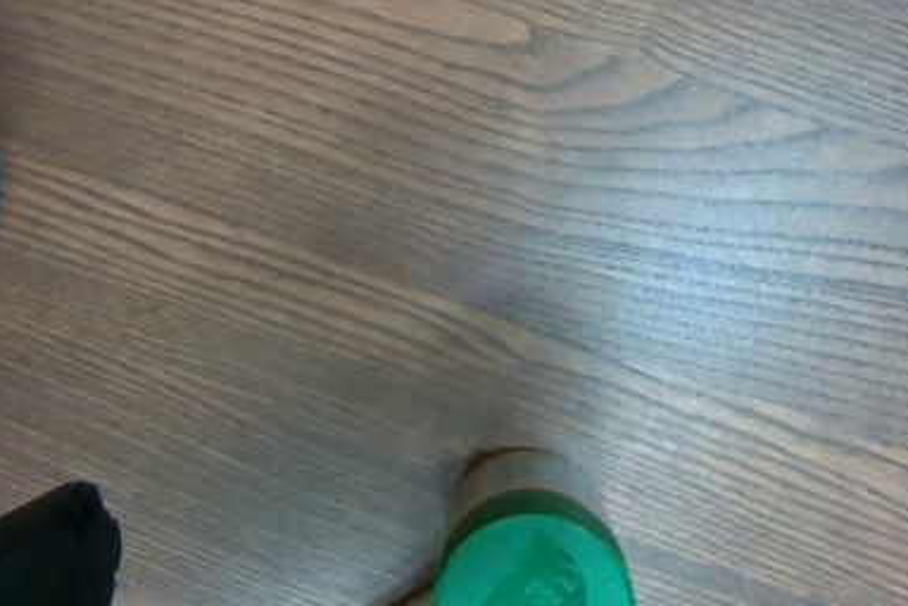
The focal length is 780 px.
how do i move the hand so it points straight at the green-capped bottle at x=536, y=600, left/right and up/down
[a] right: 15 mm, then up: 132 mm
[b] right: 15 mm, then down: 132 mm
[b] right: 15 mm, then down: 132 mm
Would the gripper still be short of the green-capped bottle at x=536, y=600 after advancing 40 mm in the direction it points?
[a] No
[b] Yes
[b] Yes
